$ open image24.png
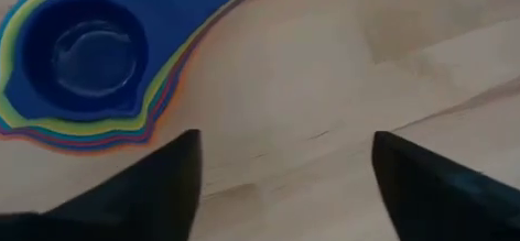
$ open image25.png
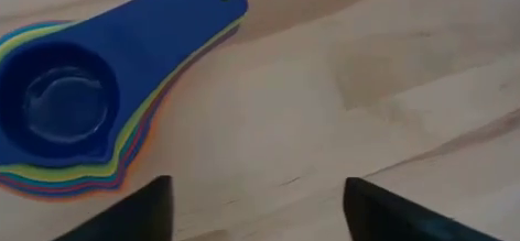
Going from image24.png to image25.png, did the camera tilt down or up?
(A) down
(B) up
(B) up
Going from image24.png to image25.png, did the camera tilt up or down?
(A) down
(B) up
(B) up
